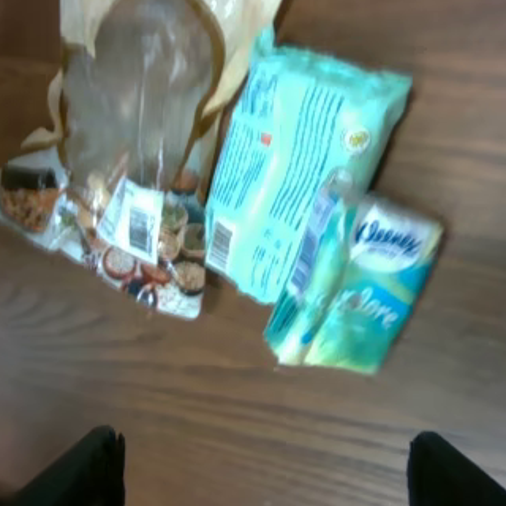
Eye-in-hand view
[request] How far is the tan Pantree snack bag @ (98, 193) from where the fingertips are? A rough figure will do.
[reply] The fingertips are 0.22m from the tan Pantree snack bag.
